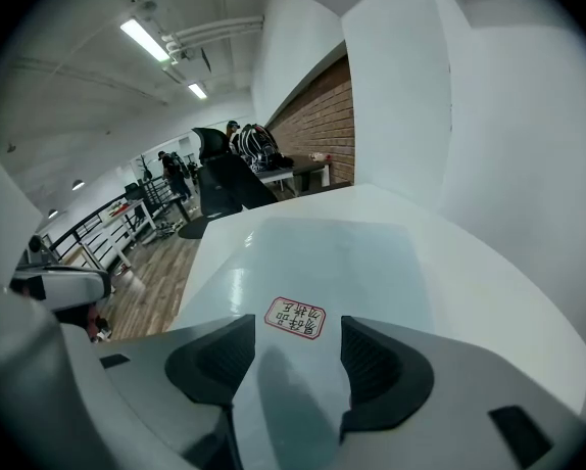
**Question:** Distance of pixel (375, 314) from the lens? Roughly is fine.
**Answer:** Close to 13 centimeters.

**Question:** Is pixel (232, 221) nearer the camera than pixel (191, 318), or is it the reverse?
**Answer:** Pixel (191, 318).

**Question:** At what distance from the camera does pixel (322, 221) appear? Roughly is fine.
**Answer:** Around 36 centimeters.

